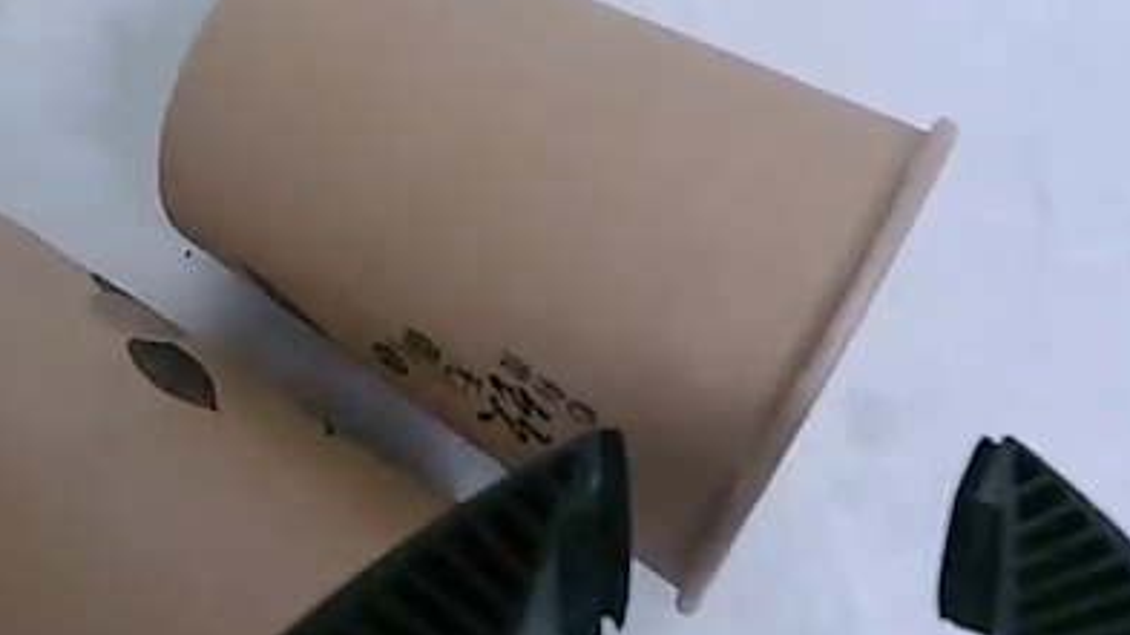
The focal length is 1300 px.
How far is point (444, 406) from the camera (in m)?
0.166
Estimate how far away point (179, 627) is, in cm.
14.4
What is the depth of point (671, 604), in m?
0.213
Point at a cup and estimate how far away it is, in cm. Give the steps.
Position in the image: (513, 291)
Edge pixels: (205, 26), (829, 372)
Span in the image = √((829 − 205)² + (372 − 26)²) = 714 px
Actual span ≈ 8.6 cm
Depth = focal length × actual span / span in the image = 1300 × 8.6 / 714 = 15.7 cm
